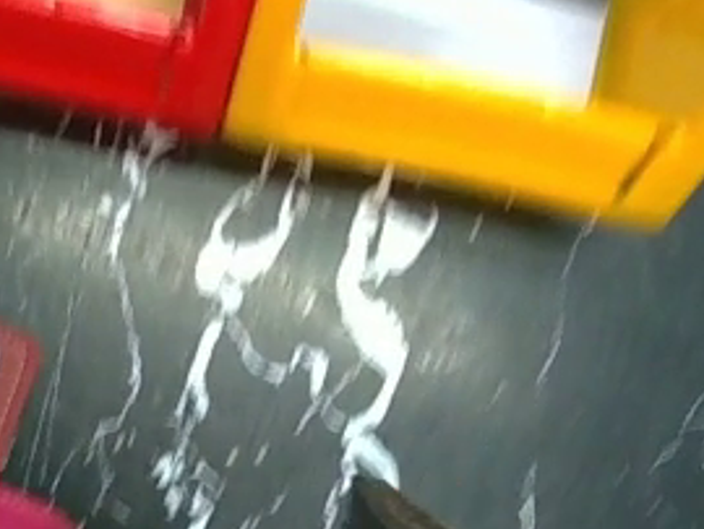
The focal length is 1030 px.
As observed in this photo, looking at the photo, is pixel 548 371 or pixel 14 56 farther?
pixel 548 371

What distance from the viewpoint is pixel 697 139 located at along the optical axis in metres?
0.271

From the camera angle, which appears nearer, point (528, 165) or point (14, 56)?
point (14, 56)

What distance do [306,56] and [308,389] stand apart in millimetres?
93

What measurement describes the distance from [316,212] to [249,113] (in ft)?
0.158

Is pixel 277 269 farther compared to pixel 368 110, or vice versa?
pixel 277 269

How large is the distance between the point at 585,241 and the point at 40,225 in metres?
0.157

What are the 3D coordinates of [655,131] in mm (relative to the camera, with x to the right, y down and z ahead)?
(73, -32, 274)

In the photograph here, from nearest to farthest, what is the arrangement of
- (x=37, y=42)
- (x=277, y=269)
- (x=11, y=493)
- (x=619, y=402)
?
(x=37, y=42) → (x=11, y=493) → (x=277, y=269) → (x=619, y=402)

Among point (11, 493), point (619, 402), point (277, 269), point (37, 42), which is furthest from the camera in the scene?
point (619, 402)

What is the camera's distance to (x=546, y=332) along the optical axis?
12.16 inches

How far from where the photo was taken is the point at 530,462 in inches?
11.93

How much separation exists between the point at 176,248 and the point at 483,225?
0.292 ft

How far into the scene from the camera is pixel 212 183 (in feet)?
0.951

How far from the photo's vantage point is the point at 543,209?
313 millimetres

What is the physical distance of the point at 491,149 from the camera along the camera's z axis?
270mm

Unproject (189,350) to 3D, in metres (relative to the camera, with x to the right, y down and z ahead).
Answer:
(-0.045, 0.024, 0.282)

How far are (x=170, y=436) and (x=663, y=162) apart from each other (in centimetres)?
14.5

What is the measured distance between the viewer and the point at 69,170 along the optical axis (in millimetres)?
280

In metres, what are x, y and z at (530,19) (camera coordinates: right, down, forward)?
(0.049, -0.069, 0.313)

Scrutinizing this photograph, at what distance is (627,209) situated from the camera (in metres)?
0.283

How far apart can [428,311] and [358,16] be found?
0.085 meters

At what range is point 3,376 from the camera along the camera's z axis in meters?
0.262
